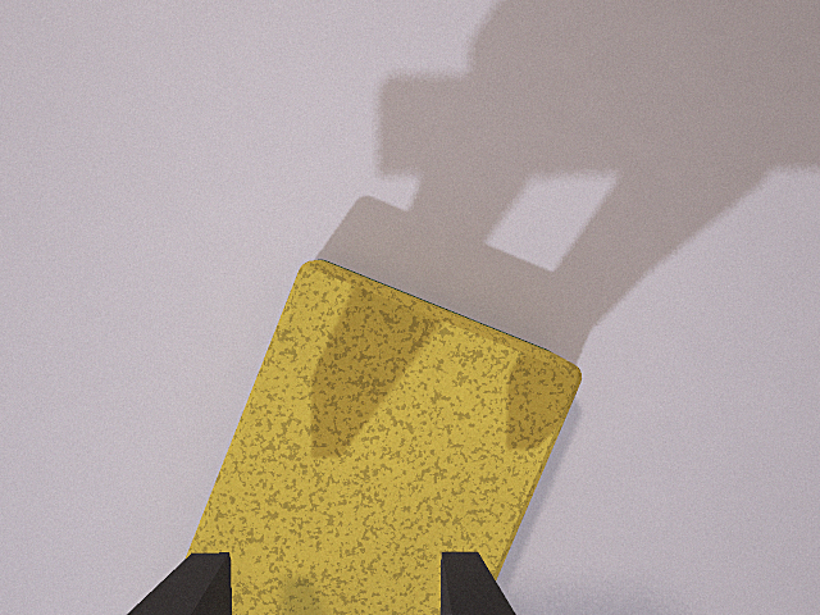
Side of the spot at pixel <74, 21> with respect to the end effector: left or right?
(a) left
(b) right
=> (a) left
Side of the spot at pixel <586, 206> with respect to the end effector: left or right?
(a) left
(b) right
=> (b) right
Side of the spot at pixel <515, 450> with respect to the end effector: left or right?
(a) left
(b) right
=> (b) right
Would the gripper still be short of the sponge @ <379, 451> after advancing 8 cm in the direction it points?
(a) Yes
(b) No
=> (b) No
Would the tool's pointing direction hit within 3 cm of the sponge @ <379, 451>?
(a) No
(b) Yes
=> (b) Yes
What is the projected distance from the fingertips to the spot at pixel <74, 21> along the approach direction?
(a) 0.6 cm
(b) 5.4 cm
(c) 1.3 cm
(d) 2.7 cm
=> (b) 5.4 cm
